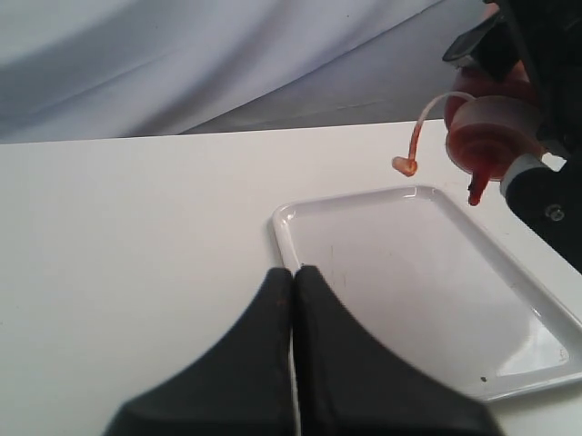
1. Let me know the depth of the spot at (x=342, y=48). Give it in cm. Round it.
Its depth is about 82 cm.
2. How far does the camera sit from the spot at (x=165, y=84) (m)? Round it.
I'd say 0.82 m.
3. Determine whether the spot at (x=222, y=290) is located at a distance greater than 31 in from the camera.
No
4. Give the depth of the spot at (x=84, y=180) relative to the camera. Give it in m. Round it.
0.55 m from the camera.
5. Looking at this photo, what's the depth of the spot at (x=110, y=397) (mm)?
Looks like 302 mm.
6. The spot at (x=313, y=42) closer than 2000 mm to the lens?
Yes
